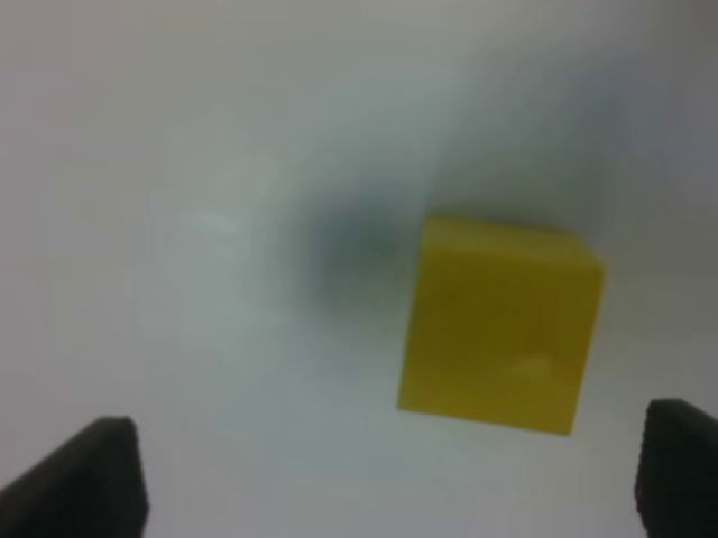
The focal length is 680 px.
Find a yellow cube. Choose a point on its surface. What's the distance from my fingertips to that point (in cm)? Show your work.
Where the fingertips would meet: at (375, 439), depth ~ 12.0 cm
Yellow cube: at (498, 326), depth ~ 14.2 cm
Ahead = object depth - fingertip depth = 14.2 - 12.0 = 2.2 cm
Right of the fingertips ~ 2.6 cm
Down from the fingertips ~ -1.8 cm
Total distance = sqrt(ahead**2 + right**2 + down**2) = sqrt(2.2**2 + 2.6**2 + (-1.8)**2) = 3.9 cm
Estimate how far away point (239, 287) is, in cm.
18.1
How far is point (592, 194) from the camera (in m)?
0.169
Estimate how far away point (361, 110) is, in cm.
17.1
